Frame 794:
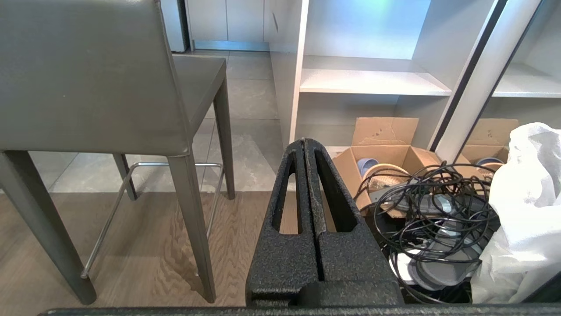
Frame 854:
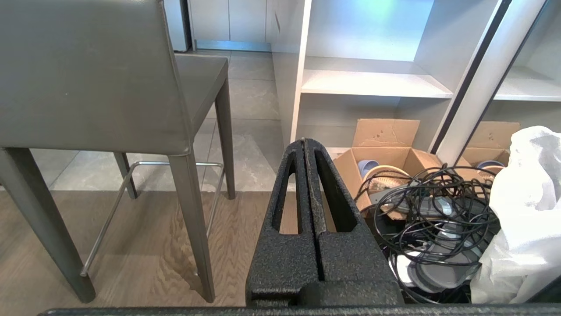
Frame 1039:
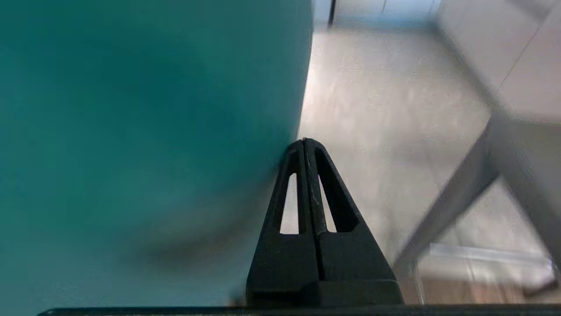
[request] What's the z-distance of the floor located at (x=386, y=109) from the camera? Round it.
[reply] ~1.36 m
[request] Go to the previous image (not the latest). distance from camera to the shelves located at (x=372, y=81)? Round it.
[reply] ~1.03 m
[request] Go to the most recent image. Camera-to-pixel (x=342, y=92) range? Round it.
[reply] ~1.45 m
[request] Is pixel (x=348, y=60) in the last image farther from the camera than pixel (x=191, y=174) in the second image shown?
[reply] yes
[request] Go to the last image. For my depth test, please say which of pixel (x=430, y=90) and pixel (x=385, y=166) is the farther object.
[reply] pixel (x=430, y=90)
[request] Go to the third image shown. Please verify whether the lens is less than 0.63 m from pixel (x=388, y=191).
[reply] no
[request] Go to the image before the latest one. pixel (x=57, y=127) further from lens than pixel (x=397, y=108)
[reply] no
